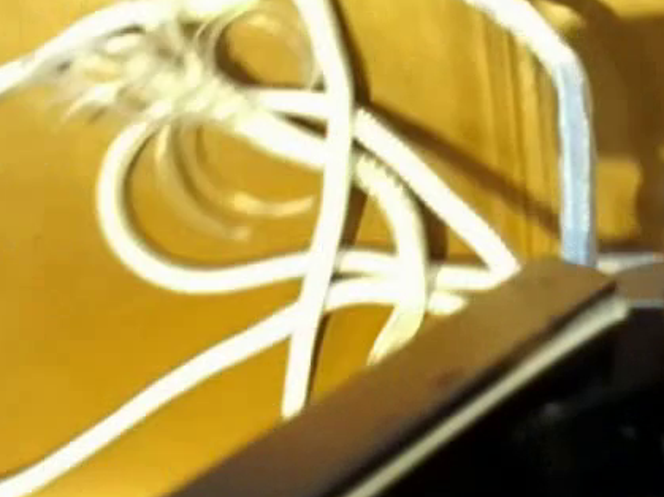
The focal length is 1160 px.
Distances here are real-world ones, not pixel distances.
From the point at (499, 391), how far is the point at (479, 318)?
Straight line: 11 millimetres.
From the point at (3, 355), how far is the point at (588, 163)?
Straight line: 182 millimetres.
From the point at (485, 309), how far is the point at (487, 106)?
Straight line: 166 millimetres.
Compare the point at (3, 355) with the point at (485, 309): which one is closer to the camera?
The point at (485, 309) is closest.
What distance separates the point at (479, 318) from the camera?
The depth is 121 millimetres.
